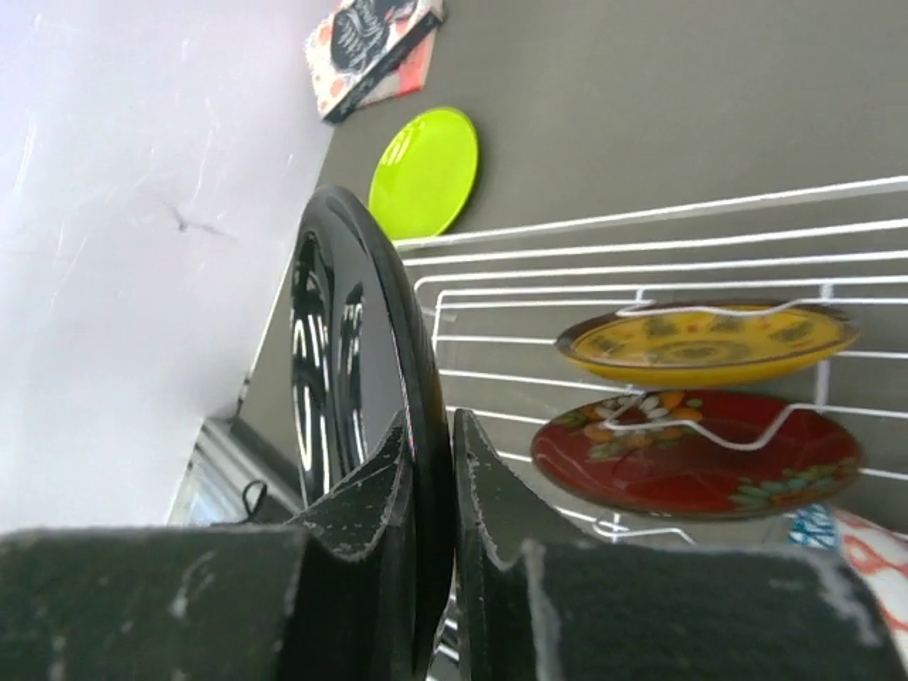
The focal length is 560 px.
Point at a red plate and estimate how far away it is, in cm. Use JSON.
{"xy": [667, 471], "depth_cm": 27.3}
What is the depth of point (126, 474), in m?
0.765
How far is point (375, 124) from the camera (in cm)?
67.0
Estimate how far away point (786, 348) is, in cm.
27.0
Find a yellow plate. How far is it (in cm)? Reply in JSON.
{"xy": [676, 348], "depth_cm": 31.8}
